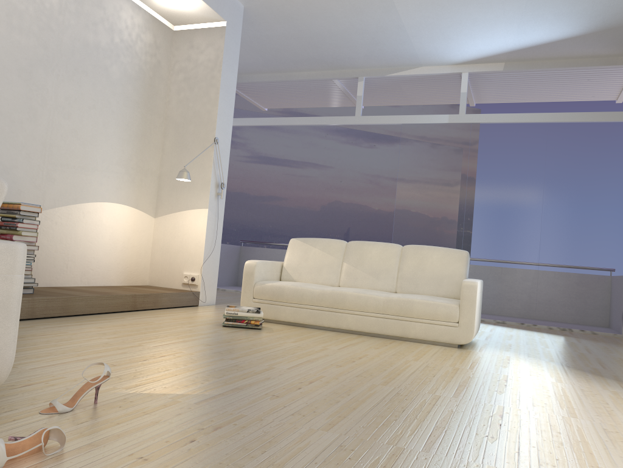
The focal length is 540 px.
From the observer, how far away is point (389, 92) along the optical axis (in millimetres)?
8929

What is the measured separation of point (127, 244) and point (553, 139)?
5584 millimetres

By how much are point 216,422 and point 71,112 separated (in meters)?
4.08

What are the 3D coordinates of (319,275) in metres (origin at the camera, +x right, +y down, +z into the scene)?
(0.08, 0.42, 5.47)

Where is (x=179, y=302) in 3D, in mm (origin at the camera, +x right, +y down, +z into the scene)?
(-1381, 714, 5629)

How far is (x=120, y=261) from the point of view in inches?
228

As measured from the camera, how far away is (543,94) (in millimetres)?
8395

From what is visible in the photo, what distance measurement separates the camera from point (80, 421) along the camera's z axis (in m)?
1.81

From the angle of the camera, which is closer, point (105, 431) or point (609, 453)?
point (105, 431)

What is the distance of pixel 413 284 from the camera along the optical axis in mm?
5125

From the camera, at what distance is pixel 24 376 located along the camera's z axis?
7.64 ft

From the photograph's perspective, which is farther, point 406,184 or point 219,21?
point 406,184

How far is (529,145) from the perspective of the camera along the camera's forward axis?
7.32 meters

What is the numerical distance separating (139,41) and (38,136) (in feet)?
5.75

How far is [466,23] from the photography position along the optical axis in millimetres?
6426

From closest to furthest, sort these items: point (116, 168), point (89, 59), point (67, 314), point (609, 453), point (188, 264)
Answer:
1. point (609, 453)
2. point (67, 314)
3. point (89, 59)
4. point (116, 168)
5. point (188, 264)

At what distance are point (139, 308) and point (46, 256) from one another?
3.11ft

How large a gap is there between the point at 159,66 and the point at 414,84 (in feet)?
13.3

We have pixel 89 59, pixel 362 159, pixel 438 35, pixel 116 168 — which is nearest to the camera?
pixel 89 59

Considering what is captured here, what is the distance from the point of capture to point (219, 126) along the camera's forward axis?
6.14 m

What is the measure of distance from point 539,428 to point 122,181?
479 cm

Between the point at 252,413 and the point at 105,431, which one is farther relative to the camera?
the point at 252,413

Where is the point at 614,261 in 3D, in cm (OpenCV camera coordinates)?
(384, 34, 685)
